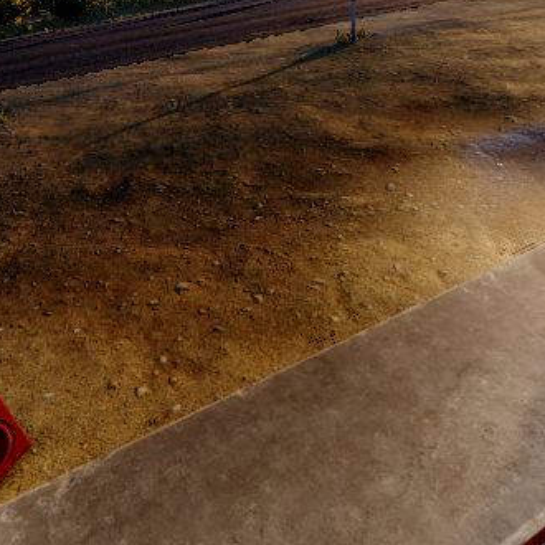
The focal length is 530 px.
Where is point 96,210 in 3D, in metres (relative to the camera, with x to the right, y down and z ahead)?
(-1.91, -0.70, 5.75)

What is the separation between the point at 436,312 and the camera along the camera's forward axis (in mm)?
3633

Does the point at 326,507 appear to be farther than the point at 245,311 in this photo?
No

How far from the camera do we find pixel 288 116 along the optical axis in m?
7.54

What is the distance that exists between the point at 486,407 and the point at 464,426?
0.20m

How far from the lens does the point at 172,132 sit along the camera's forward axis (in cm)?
738

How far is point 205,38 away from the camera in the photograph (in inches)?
511

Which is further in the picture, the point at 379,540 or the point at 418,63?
the point at 418,63

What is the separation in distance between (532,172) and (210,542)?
5.07m

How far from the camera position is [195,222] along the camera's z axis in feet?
17.7

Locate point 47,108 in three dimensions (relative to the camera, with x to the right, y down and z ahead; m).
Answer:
(-3.92, -2.89, 9.04)

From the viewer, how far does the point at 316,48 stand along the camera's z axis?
11.0 m

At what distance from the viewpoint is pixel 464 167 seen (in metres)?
5.90

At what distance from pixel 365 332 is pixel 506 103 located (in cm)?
552

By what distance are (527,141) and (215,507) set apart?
5.81m

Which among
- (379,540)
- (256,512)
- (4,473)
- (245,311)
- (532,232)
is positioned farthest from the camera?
(532,232)

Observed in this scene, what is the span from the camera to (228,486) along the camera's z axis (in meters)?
2.70

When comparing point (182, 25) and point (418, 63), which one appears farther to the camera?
point (182, 25)

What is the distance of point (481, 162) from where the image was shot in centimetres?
600

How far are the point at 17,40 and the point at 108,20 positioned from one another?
3.89m

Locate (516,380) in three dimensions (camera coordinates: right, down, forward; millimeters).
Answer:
(1395, 606, 3067)

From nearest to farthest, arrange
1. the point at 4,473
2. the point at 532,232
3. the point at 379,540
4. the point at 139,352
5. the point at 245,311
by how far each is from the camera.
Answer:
the point at 379,540, the point at 4,473, the point at 139,352, the point at 245,311, the point at 532,232

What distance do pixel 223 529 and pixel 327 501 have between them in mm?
494
